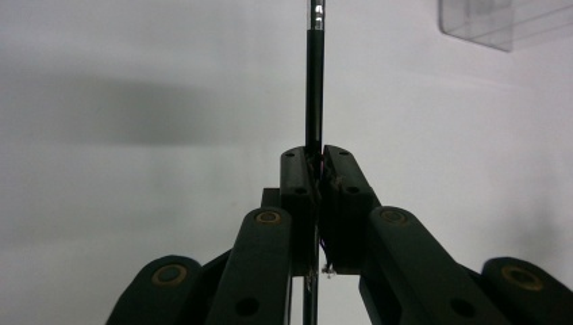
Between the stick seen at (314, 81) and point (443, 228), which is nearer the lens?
the stick seen at (314, 81)

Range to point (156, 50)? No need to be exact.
14 centimetres

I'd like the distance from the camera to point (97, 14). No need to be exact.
13 centimetres

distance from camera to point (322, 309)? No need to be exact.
20 centimetres

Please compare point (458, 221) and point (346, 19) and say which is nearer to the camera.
point (346, 19)

